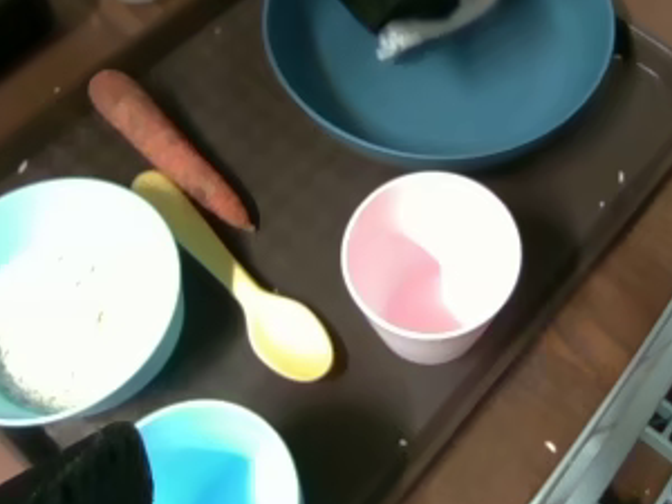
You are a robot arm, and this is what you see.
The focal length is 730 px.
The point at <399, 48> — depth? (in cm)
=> Around 42.6 centimetres.
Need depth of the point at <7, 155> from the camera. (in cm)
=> Around 45.4 centimetres.
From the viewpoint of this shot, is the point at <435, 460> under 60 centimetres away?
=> Yes.
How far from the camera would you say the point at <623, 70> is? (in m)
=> Around 0.433 metres.
